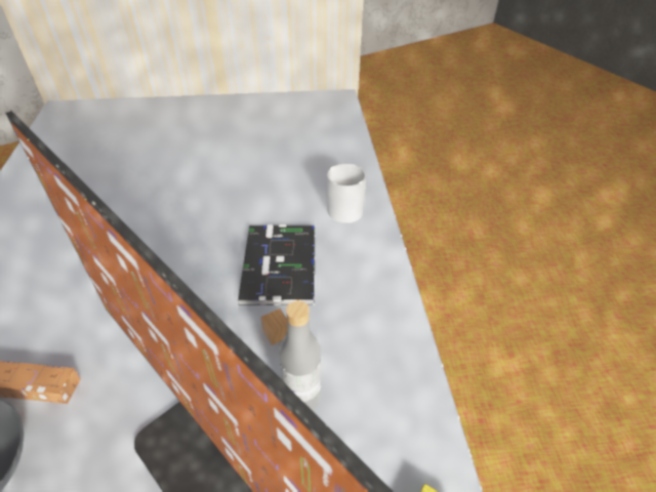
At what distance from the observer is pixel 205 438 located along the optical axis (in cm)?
71.8

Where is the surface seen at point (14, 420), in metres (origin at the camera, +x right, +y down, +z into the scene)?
(-0.466, 0.260, 0.702)

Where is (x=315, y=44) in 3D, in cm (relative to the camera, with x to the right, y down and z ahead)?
(-4.0, -62.1, 145.5)

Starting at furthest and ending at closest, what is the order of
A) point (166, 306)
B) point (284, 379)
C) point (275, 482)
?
1. point (284, 379)
2. point (275, 482)
3. point (166, 306)

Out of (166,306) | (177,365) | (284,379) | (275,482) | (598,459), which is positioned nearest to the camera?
(166,306)

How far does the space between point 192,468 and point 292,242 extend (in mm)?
486

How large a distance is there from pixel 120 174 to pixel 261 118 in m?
0.444

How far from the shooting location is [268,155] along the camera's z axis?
50.56 inches

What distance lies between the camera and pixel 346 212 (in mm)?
1069

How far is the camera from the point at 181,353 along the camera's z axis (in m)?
0.472

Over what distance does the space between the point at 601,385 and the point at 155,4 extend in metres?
1.789

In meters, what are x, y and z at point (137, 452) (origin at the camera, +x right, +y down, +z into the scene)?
(-0.283, 0.307, 0.701)

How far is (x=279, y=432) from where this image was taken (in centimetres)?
34.2

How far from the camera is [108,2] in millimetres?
1315

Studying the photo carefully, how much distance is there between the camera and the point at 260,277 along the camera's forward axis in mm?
946

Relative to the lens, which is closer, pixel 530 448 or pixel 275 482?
pixel 275 482

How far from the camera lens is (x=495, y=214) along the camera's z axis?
213.1 cm

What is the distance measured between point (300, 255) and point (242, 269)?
12.4 centimetres

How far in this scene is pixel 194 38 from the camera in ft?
4.611

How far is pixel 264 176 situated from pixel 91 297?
502 mm

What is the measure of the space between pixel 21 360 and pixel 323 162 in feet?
2.636

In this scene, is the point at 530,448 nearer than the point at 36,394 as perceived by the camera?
No

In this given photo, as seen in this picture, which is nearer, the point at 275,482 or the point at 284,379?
the point at 275,482
